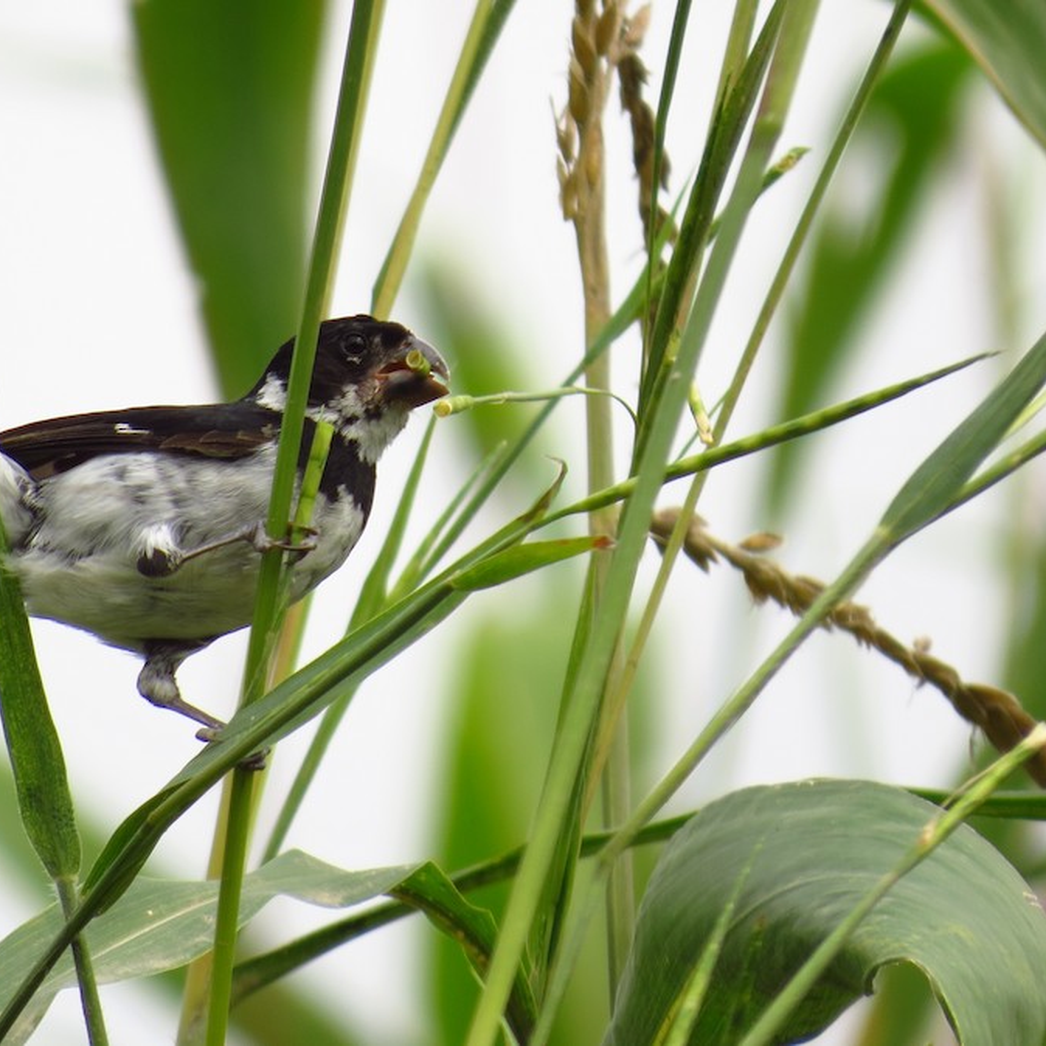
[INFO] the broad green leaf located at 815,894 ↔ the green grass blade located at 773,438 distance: 80 mm
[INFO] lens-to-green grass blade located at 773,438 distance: 411 mm
